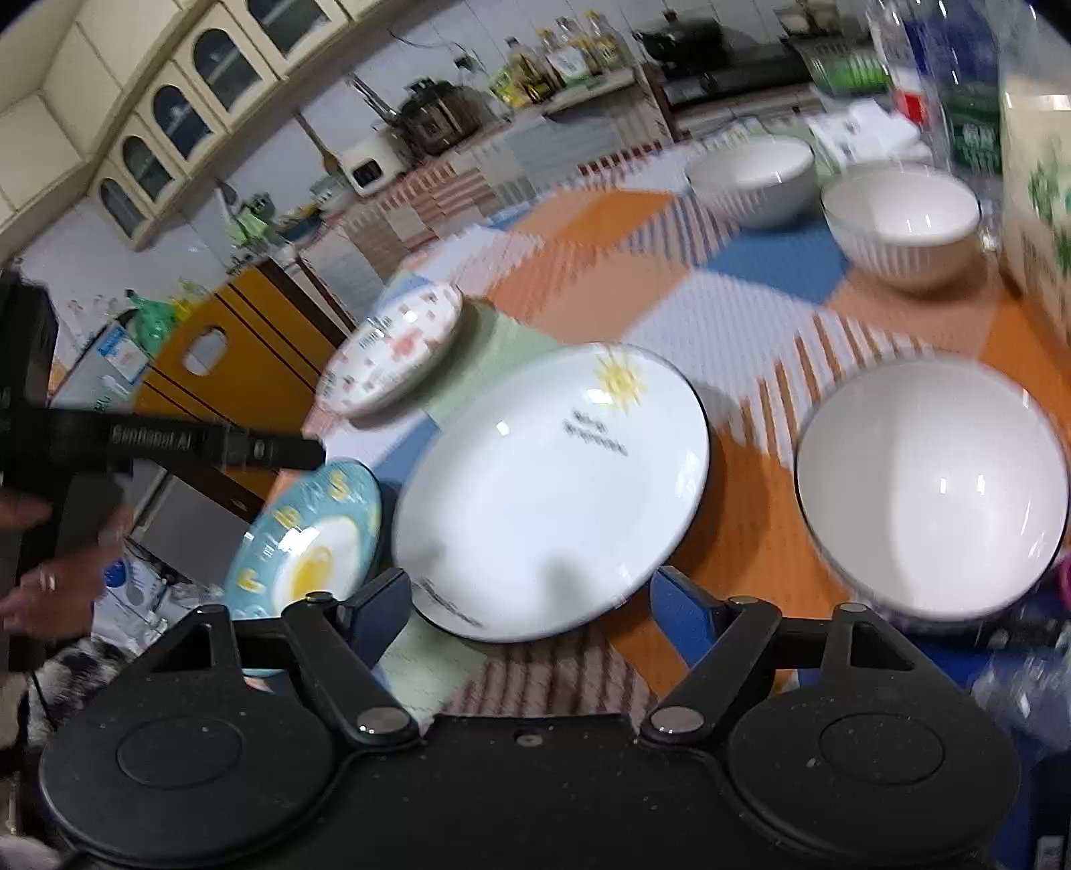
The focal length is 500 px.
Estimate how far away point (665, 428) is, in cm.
27.5
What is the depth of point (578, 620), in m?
0.213
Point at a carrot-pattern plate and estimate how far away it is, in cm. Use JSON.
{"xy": [395, 349], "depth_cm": 56.1}
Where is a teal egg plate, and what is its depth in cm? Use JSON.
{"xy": [308, 543], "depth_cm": 40.7}
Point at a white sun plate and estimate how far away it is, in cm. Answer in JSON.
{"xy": [556, 489], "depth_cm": 30.5}
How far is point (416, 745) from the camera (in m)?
0.053
